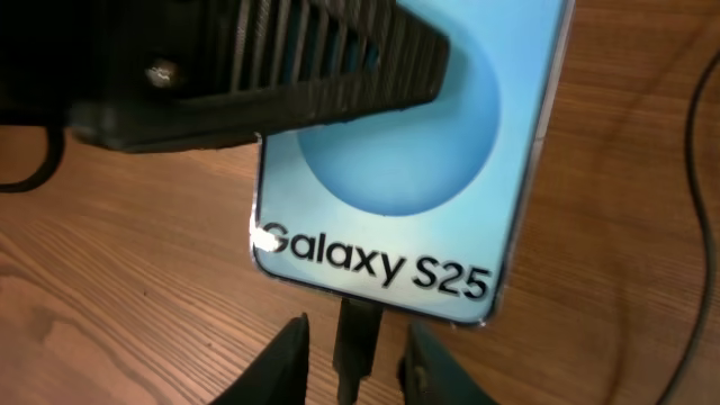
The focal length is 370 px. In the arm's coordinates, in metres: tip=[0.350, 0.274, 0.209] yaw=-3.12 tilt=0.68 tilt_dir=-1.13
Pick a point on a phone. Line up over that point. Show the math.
Phone: pixel (390, 192)
Where the gripper would land: (440, 290)
Error right in the image ≈ 0.011 m (measured parallel to the ground, though from here the point appears left of the landing spot)
Error up in the image ≈ 0.037 m
Image right, in the arm's axes = (cos(yaw), sin(yaw)) = (cos(-3.12), sin(-3.12)) = (-1.000, -0.022)
Image up, in the arm's axes = (-sin(yaw), cos(yaw)) = (0.022, -1.000)
Move = error right · image right + error up · image up = 0.011 · (-1.000, -0.022) + 0.037 · (0.022, -1.000) = (-0.010, -0.037) m
Target = tip + move = (0.350, 0.274) + (-0.010, -0.037) = (0.340, 0.237) m
Distance to move = √((-0.010)² + (-0.037)²) = 0.038 m
Lined up before moving (within 0.02 m)? 0.038 ≥ 0.02, so no
